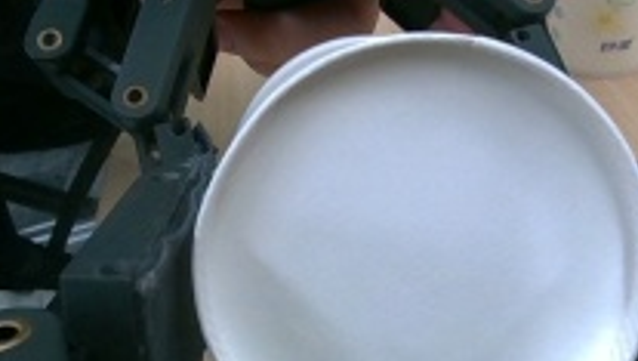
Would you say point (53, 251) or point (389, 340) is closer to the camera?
point (389, 340)

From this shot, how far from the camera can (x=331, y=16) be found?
198 mm

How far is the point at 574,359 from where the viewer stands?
0.080m

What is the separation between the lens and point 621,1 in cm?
29.5

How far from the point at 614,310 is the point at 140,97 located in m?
0.099

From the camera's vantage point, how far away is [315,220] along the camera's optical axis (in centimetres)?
8.0

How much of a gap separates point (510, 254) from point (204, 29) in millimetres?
98

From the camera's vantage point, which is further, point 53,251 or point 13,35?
point 53,251

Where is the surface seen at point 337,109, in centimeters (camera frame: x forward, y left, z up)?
(7.8, -0.2, 0.8)

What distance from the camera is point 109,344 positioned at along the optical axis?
0.072m

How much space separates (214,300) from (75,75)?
0.086 m

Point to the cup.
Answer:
(420, 254)

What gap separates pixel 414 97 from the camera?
78mm

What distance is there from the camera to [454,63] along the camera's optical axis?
77 mm

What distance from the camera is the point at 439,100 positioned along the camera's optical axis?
0.256 ft

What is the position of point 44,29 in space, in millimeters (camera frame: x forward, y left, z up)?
(144, 58, 32)

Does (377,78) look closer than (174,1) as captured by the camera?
Yes
